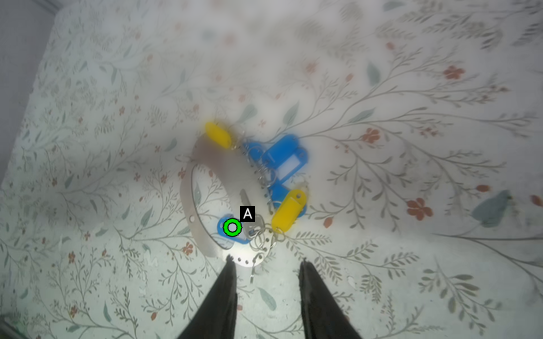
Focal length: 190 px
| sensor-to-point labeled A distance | 22 centimetres |
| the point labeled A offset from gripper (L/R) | 4 centimetres left |
